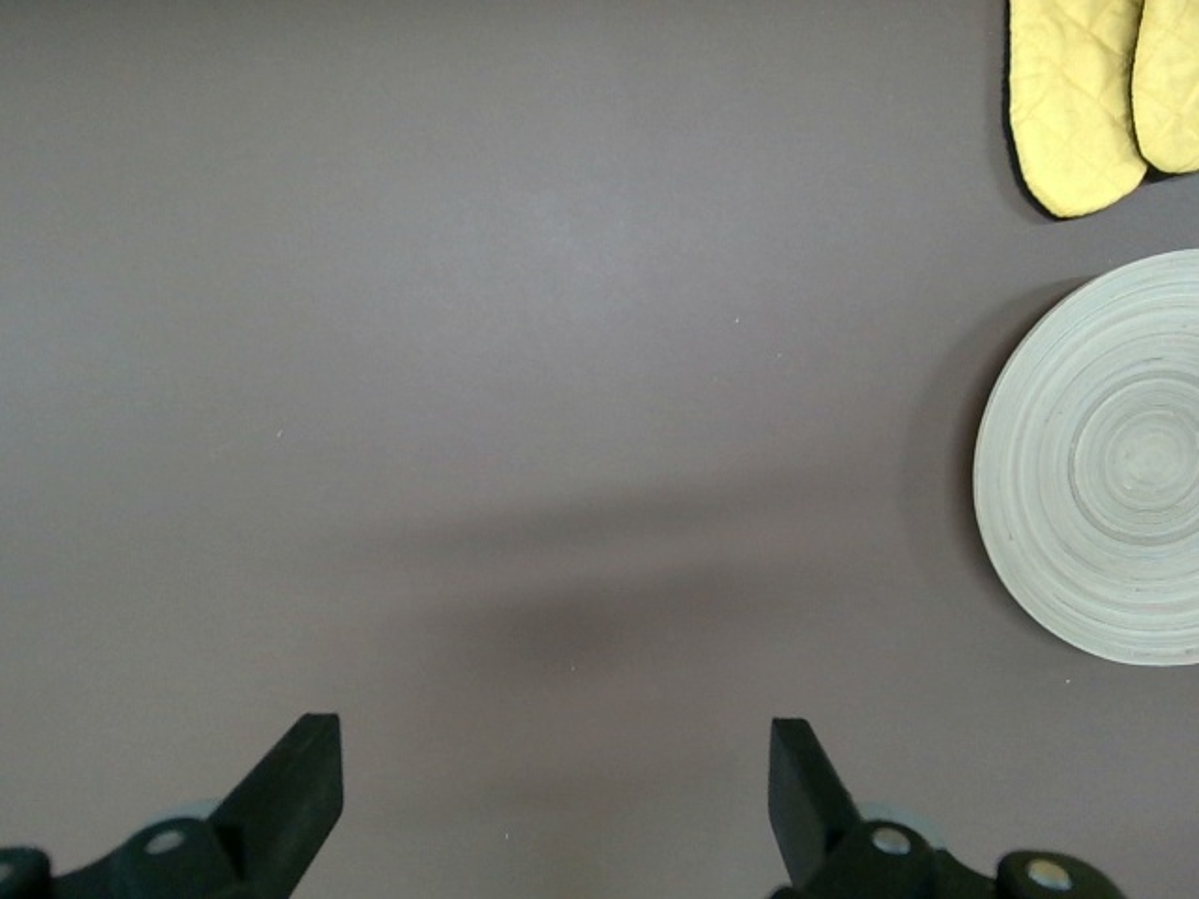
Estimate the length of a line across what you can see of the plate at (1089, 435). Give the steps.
Real size ≈ 26.5 cm
Edges: (1086, 285), (1086, 648)
Size in the image = 648 - 285 = 363 px
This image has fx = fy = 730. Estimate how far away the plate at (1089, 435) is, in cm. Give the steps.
Distance = focal length · real size / size in the image = 730 · 26.5 / 363 = 53.3 cm
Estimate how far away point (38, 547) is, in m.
0.535
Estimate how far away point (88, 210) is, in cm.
50.3
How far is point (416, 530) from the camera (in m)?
0.537
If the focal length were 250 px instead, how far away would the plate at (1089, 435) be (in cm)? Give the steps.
Distance = focal length · real size / size in the image = 250 · 26.5 / 363 = 18.3 cm
